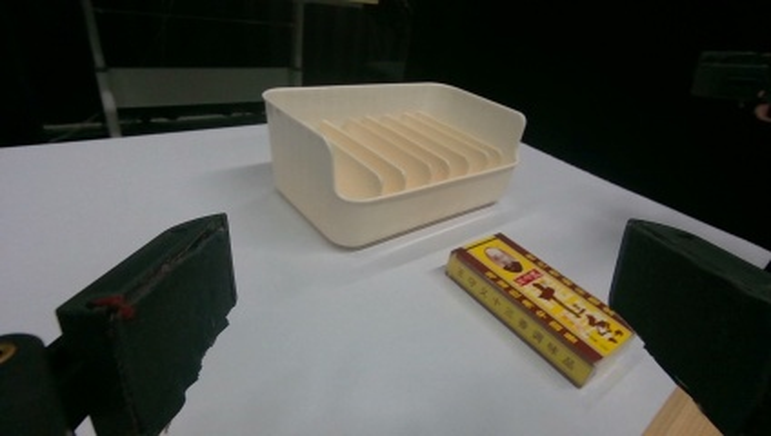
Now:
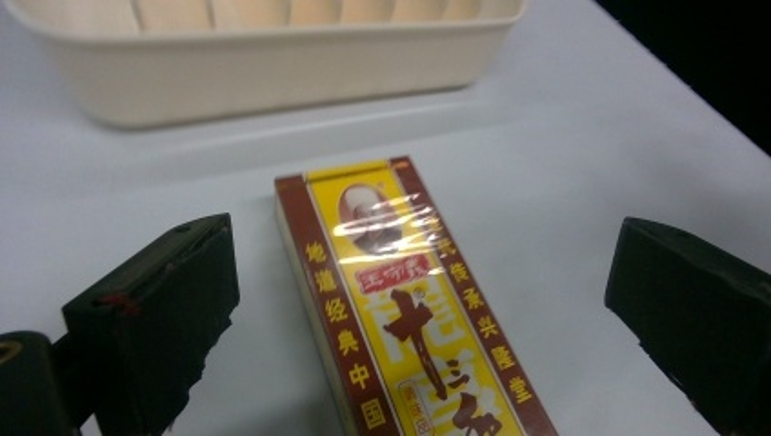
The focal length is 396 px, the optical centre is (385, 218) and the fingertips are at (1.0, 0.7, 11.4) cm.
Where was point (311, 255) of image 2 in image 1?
[490, 276]
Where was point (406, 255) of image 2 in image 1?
[528, 270]
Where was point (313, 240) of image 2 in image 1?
[486, 270]
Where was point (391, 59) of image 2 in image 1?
[467, 192]
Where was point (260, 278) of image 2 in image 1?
[457, 301]
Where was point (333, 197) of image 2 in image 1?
[481, 253]
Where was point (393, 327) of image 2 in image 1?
[542, 296]
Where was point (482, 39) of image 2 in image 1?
[504, 175]
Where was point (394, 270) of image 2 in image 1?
[527, 276]
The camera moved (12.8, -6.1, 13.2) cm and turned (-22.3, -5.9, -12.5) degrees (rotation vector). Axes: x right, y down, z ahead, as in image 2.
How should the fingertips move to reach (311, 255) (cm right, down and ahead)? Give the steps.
Match in image 1: (490, 276)
Lens distortion: small
Corrected for the turn = (490, 276) rotated by (22.3, 5.9, 12.5) degrees = (538, 147)
Parallax in x = 538 - 311 = 227 px
Pixels from centre = 538 - 385 = 153 px
Depth = (focal length * move right - pixels from centre * move ahead) / parallax = (396 * 12.8 - 153 * 13.2) / 227 = (5068.8 - 2019.6) / 227 = 3049.2 / 227 = 13.4 cm
Right of the camera = (x - centre x) * depth / focal length = (311 - 385) * 13.4 / 396 = -2.5 cm
Down from the camera = (y - centre y) * depth / focal length = (255 - 218) * 13.4 / 396 = 1.3 cm
From the fingertips = (right, down, depth) - fingertips = (-2.5, 1.3, 13.4) - (1.0, 0.7, 11.4) = (-3.5, 0.6, 2.0) cm
Would closing now pinch that exact spot? no
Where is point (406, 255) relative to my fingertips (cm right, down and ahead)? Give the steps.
Match in image 1: (528, 270)
Lens distortion: small
Corrected for the turn = (528, 270) rotated by (22.3, 5.9, 12.5) degrees = (580, 150)
Parallax in x = 580 - 406 = 174 px
Pixels from centre = 580 - 385 = 195 px
Depth = (focal length * move right - pixels from centre * move ahead) / parallax = (396 * 12.8 - 195 * 13.2) / 174 = (5068.8 - 2574) / 174 = 2494.8 / 174 = 14.3 cm
Right of the camera = (x - centre x) * depth / focal length = (406 - 385) * 14.3 / 396 = 0.8 cm
Down from the camera = (y - centre y) * depth / focal length = (255 - 218) * 14.3 / 396 = 1.3 cm
From the fingertips = (right, down, depth) - fingertips = (0.8, 1.3, 14.3) - (1.0, 0.7, 11.4) = (-0.2, 0.6, 2.9) cm
Would closing now pinch that exact spot? no
